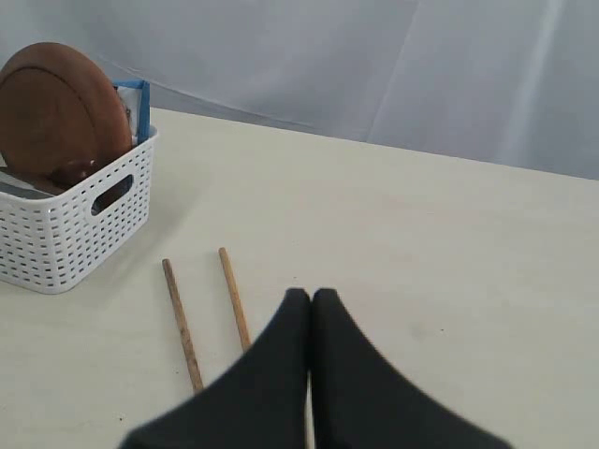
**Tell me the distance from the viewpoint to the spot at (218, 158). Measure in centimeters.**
58.2 cm.

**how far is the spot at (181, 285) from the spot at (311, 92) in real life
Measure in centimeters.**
72.8 cm.

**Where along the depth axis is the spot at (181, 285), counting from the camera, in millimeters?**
384 mm.

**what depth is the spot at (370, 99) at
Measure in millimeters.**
1012 mm.

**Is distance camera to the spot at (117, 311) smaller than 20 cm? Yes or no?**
No.

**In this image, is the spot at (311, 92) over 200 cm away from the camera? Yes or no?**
No.

